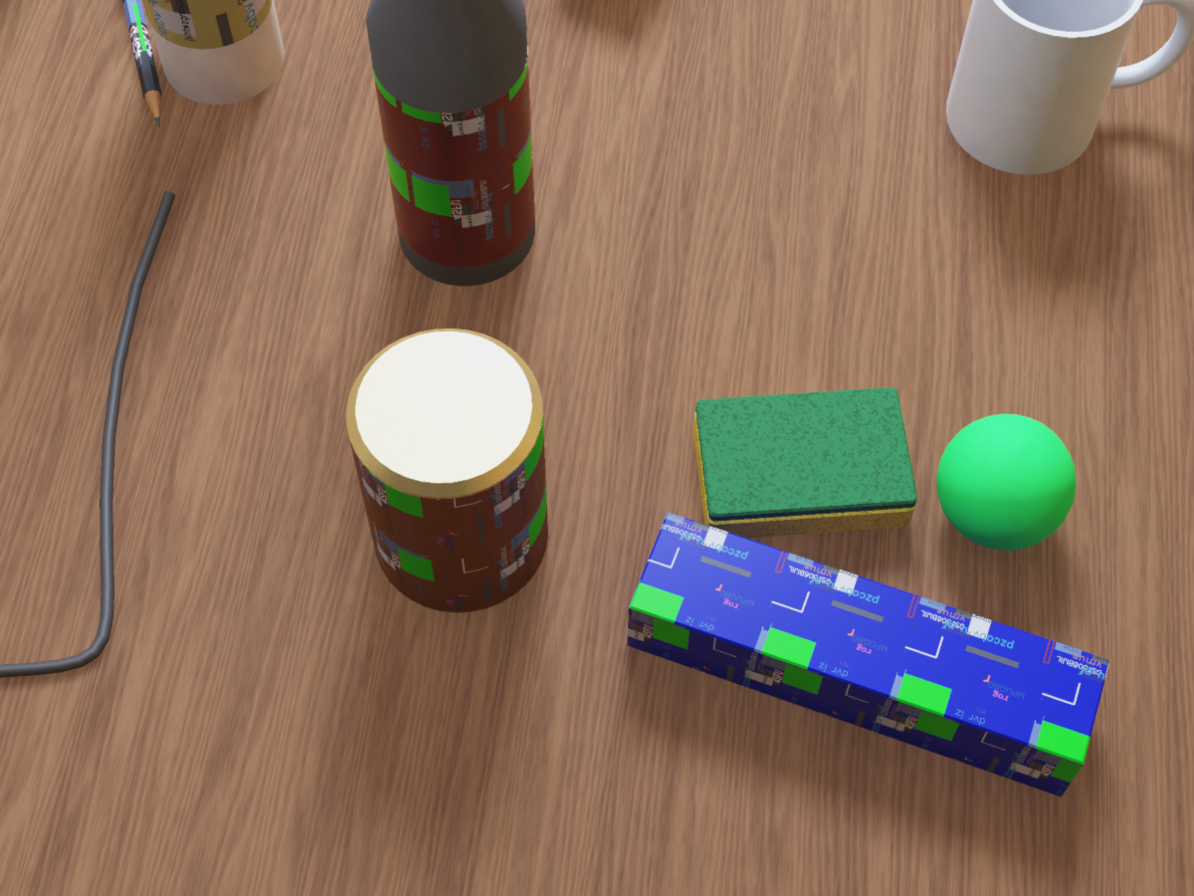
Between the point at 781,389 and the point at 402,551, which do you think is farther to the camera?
the point at 781,389

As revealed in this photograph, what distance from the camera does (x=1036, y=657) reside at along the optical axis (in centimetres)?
71.6

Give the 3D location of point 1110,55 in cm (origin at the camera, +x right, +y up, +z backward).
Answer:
(22.9, 17.5, -81.9)

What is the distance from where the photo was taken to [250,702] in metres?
0.748

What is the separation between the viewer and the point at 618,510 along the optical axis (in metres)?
0.792

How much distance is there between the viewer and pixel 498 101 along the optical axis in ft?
2.452

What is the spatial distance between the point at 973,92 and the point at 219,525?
1.304ft

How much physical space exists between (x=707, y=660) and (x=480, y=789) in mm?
105

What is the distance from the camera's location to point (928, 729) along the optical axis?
72.0cm

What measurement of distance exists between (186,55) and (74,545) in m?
0.246

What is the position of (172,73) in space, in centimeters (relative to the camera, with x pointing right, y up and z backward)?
(-20.6, 18.2, -89.3)

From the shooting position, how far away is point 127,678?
0.753 m

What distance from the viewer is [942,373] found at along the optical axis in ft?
2.711

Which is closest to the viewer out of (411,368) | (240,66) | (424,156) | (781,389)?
(411,368)

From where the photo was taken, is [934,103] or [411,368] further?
[934,103]

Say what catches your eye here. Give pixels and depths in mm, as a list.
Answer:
- box (868, 654): 717 mm
- sponge (804, 463): 775 mm

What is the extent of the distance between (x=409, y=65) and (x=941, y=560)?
30.1cm

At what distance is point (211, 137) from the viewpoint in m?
0.891
